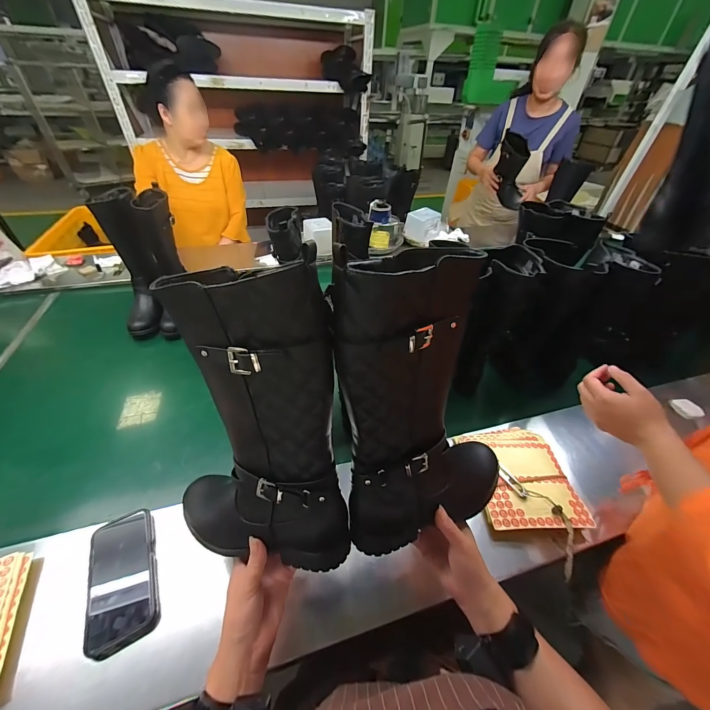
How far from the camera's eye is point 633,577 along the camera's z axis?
45.5cm

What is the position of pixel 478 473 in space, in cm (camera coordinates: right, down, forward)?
(16.7, 16.1, 41.4)

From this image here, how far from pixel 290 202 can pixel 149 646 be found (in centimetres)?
234.1

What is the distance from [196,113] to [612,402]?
1536 millimetres

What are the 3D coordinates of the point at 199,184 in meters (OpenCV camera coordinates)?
(-0.655, -0.720, 1.288)

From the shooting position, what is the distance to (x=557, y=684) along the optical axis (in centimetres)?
33.3

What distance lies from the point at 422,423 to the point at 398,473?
62mm

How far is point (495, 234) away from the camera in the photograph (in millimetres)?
1707

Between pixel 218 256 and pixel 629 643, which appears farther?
pixel 218 256

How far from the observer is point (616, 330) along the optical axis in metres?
0.79

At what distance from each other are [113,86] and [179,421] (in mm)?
2137

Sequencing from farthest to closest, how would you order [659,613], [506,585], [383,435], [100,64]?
[100,64], [506,585], [659,613], [383,435]

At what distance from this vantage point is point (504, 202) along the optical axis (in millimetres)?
1495

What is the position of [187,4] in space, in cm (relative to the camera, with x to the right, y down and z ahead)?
(-91.5, -190.8, 166.1)

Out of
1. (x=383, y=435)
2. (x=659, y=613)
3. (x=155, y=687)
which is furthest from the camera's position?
(x=659, y=613)

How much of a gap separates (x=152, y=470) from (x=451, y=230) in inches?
56.67

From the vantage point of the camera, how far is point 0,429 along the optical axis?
2.325ft

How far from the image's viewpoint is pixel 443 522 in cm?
35.8

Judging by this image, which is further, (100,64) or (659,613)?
(100,64)

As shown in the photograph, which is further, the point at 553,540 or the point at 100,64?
the point at 100,64

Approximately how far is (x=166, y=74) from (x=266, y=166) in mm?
1089

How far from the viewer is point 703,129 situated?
1.263 ft

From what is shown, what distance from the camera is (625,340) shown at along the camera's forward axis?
2.621 ft
